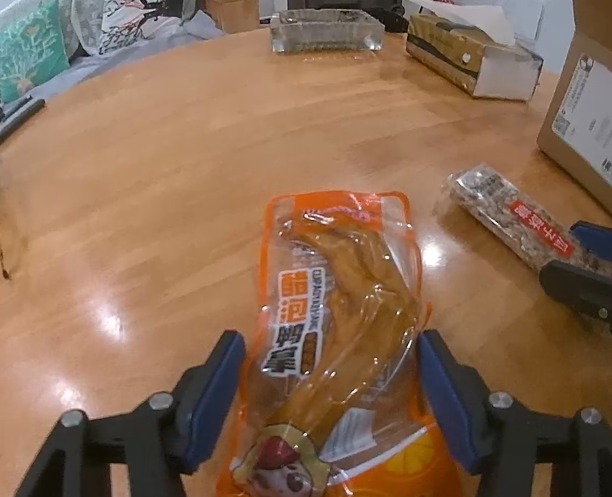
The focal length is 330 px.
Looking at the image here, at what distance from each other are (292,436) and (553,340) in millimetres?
125

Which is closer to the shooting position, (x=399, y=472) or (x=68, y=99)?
(x=399, y=472)

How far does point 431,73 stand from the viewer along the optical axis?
0.335 m

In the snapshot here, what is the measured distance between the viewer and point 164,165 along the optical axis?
21.9 cm

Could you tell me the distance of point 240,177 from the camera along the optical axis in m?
0.203

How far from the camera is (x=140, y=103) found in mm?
307

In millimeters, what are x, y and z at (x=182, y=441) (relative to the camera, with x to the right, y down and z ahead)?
(-30, 46, 65)

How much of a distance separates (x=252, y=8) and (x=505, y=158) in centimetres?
95.7

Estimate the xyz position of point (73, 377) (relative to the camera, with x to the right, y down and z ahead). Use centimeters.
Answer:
(-11.0, 5.9, 11.8)

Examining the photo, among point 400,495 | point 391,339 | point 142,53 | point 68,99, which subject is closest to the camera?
point 400,495

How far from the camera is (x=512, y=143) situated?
9.10 inches

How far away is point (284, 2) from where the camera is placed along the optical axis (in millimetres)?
1433

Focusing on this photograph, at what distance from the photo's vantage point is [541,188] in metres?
0.191

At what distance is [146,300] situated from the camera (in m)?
0.146

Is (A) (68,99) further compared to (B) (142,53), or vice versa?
(B) (142,53)

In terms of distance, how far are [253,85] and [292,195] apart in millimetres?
197

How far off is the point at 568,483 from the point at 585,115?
0.243 metres
